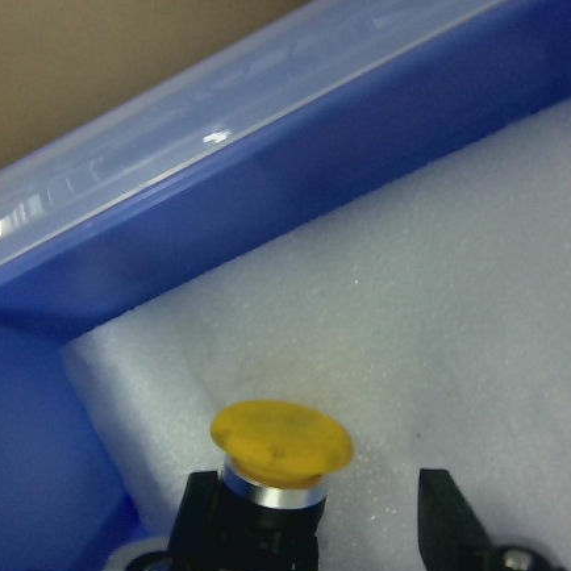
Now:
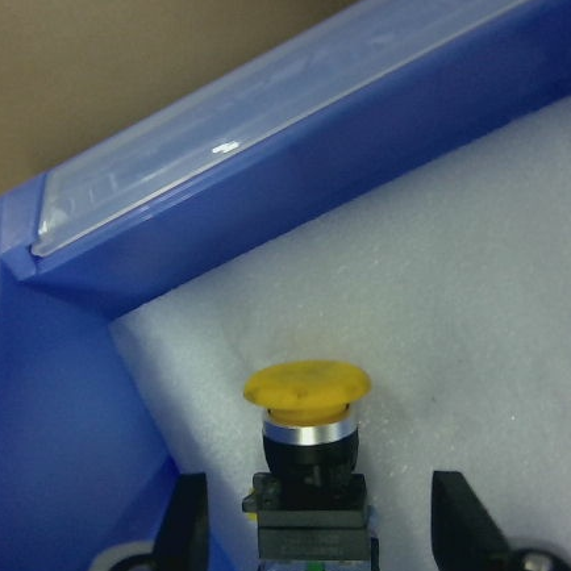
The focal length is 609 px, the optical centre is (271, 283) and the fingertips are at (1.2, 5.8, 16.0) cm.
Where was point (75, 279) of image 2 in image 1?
[12, 303]
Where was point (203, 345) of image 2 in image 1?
[163, 373]
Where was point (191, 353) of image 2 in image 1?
[150, 382]
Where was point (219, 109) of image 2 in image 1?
[195, 100]
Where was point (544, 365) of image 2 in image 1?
[541, 398]
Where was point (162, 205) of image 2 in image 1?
[109, 221]
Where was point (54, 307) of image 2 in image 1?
out of view
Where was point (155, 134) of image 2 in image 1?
[109, 134]
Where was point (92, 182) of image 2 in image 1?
[34, 191]
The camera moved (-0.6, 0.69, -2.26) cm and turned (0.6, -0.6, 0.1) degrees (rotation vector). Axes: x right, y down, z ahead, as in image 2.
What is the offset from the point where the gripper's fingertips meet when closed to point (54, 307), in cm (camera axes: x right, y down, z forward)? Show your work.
Match in image 1: out of view, so can't triangulate
Depth by eye ≈ 19.5 cm
Right of the camera = (x − centre x) × depth ÷ focal length = (54 − 271) × 19.5 ÷ 609 = -6.9 cm
Down from the camera = (y − centre y) × depth ÷ focal length = (307 − 283) × 19.5 ÷ 609 = 0.8 cm
From the fingertips = (right, down, depth) − fingertips = (-6.9, 0.8, 19.5) − (1.2, 5.8, 16.0) = (-8.1, -5.0, 3.5) cm
Would closing now pinch that exact spot? no
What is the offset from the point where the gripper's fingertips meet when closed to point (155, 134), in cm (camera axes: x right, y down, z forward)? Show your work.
Match in image 1: (109, 134)
Lens distortion: small
Corrected for the turn = (109, 134) rotated by (-0.6, 0.6, -0.1) degrees = (116, 141)
Shift in x = 116 − 155 = -39 px
Pixels from centre = 116 − 271 = -155 px
Depth = (focal length × move right − pixels from centre × move ahead) ÷ shift = (609 × (-0.6) − (-155) × (-2.26)) ÷ (-39) = (-365.4 − 350.3) ÷ (-39) = -715.7 ÷ (-39) = 18.4 cm
Right of the camera = (x − centre x) × depth ÷ focal length = (155 − 271) × 18.4 ÷ 609 = -3.5 cm
Down from the camera = (y − centre y) × depth ÷ focal length = (134 − 283) × 18.4 ÷ 609 = -4.5 cm
From the fingertips = (right, down, depth) − fingertips = (-3.5, -4.5, 18.4) − (1.2, 5.8, 16.0) = (-4.7, -10.3, 2.4) cm
Would closing now pinch that exact spot? no
